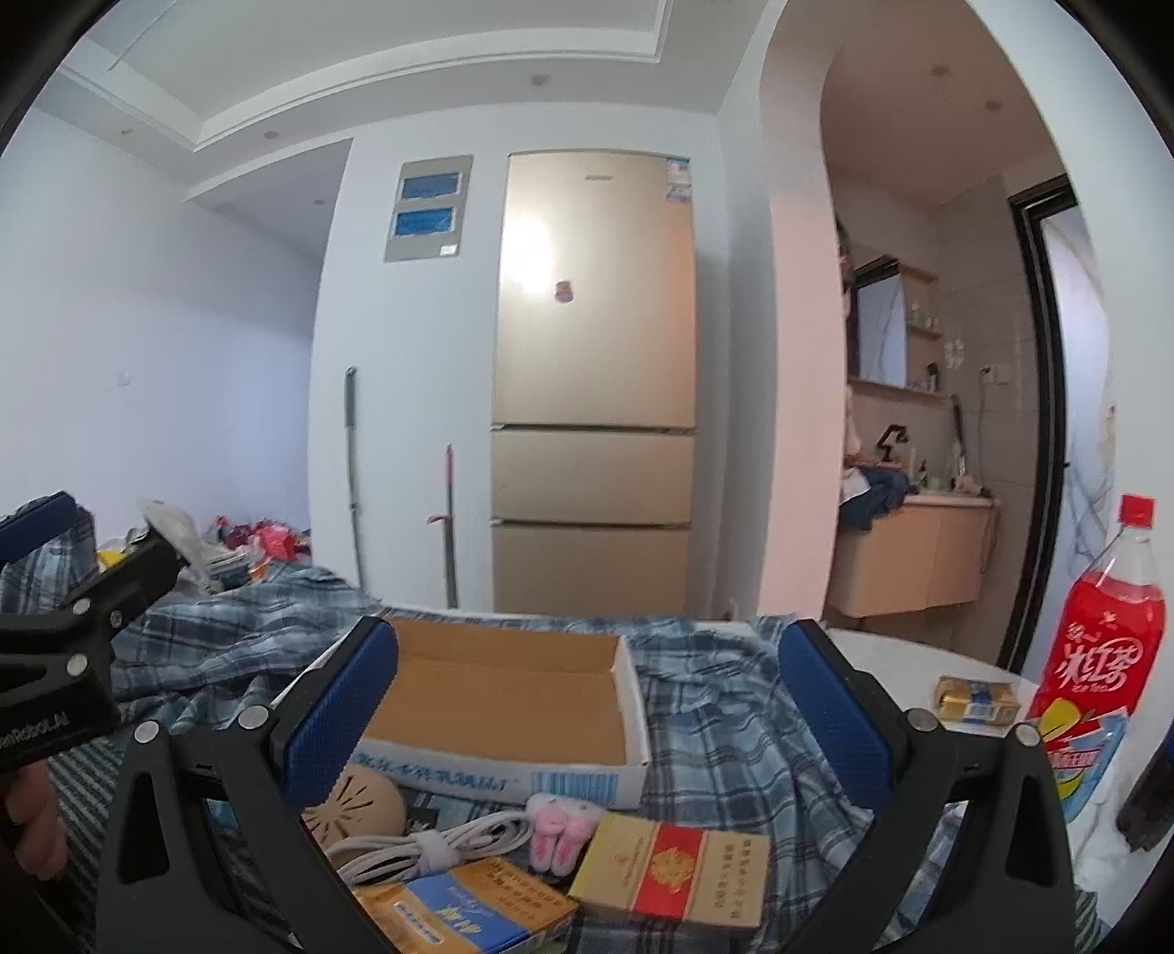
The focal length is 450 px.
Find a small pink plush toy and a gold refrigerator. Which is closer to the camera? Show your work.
Small pink plush toy: at (564, 823), depth ≈ 18.5 cm
Gold refrigerator: at (596, 306), depth ≈ 108.7 cm
Compare the depths: 18.5 < 108.7
Closer to the camera: small pink plush toy
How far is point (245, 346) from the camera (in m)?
2.376
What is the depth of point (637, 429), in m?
1.128
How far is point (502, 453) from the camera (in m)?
1.137
